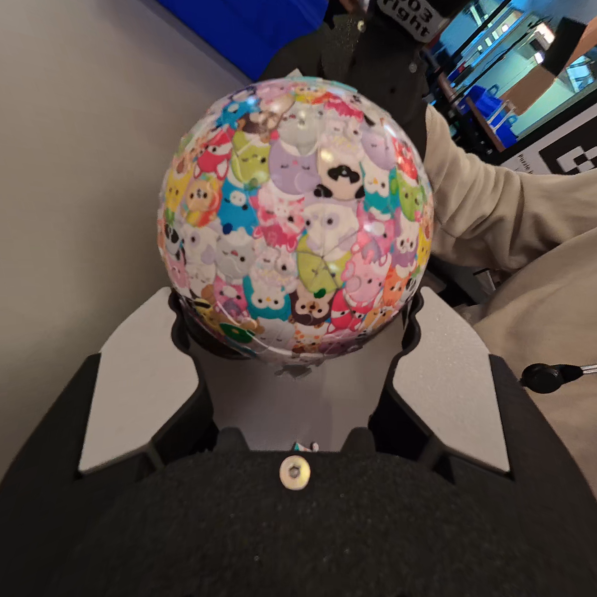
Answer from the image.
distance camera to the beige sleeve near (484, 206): 37.4 cm.
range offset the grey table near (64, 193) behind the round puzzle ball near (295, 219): 8.7 cm.
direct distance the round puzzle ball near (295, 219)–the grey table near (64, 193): 18.0 cm.
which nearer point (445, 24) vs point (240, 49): Point (445, 24).
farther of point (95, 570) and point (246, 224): Point (246, 224).
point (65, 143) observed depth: 17.6 cm.
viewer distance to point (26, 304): 13.1 cm.
